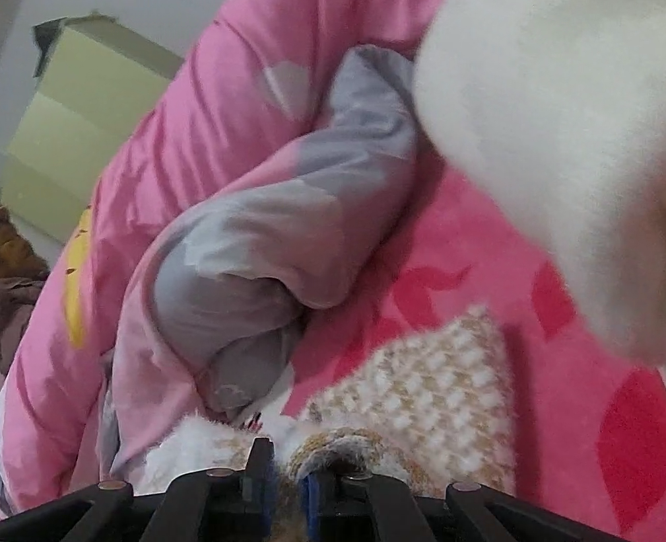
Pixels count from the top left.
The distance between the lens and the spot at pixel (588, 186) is 0.084 m.
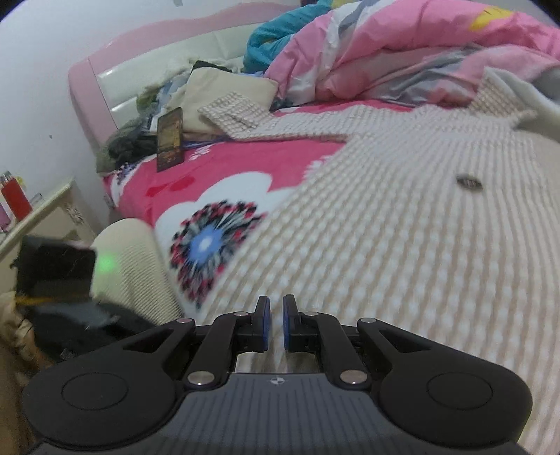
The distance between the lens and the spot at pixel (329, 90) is 0.551 m.
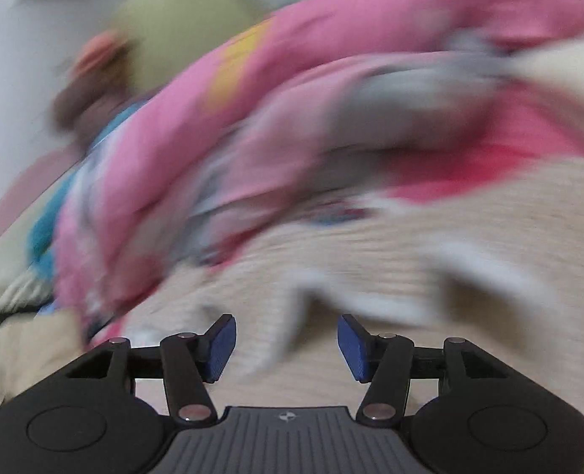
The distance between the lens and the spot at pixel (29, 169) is 1.117 m.
